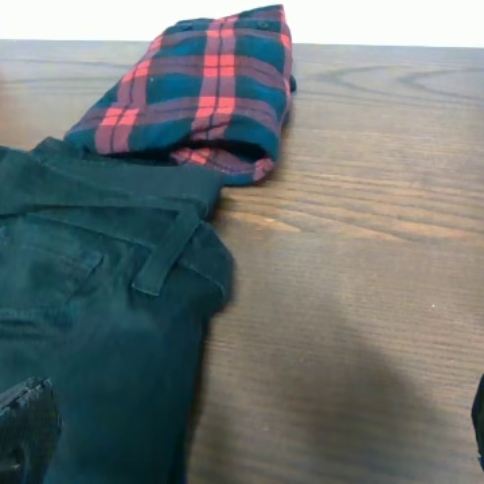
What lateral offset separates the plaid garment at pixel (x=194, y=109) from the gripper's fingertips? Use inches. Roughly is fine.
2 in to the left or so.

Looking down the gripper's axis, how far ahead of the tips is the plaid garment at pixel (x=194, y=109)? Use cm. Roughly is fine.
27 cm or so.

